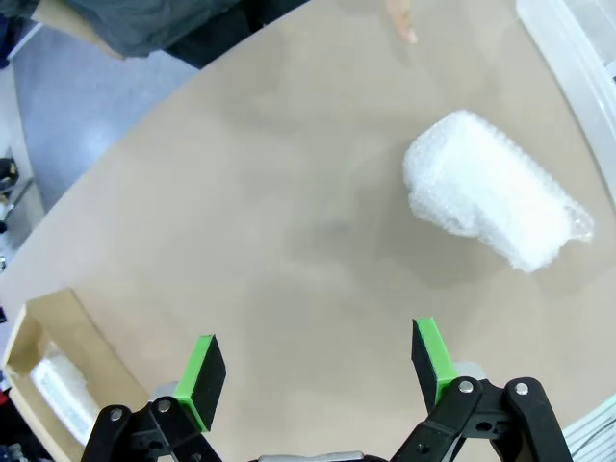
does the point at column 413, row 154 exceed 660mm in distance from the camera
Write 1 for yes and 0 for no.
0
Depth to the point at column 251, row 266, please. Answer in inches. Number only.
14.3
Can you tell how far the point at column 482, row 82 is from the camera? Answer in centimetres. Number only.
29.5
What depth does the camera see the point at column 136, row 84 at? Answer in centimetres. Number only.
138.4
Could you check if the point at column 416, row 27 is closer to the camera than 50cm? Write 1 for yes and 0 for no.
1
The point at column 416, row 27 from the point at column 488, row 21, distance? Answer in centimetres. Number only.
8.1
